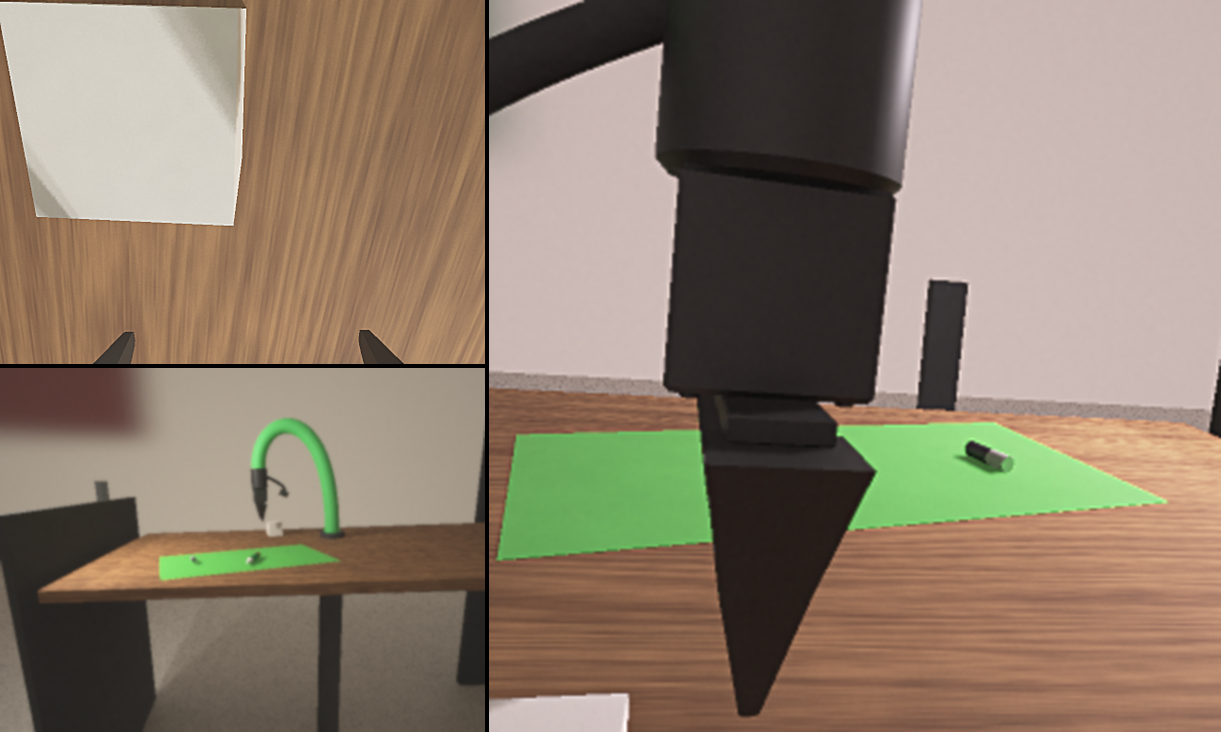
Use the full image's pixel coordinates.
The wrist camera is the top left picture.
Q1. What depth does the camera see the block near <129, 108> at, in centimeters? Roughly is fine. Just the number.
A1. 10

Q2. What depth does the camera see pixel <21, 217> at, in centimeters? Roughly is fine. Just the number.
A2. 18

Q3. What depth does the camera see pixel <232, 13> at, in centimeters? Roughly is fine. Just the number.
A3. 9

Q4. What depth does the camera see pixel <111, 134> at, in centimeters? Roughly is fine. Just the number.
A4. 10

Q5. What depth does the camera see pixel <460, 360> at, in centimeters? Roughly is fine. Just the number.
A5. 20

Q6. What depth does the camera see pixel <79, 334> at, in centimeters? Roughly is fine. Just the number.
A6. 20

